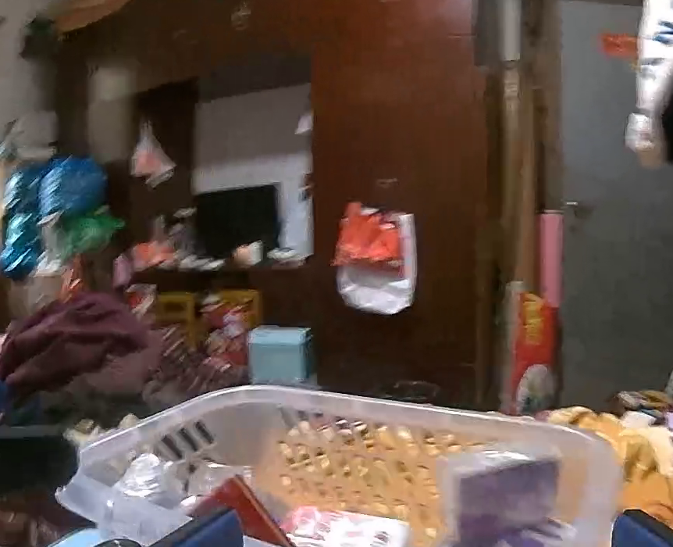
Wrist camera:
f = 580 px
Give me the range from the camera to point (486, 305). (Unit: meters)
2.44 meters
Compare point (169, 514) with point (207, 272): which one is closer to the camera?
point (169, 514)
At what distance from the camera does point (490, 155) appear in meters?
2.40 meters
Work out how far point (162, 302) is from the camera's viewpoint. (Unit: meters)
2.99 meters
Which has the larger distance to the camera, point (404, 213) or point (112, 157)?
point (112, 157)
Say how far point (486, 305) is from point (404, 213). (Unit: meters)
0.53 meters
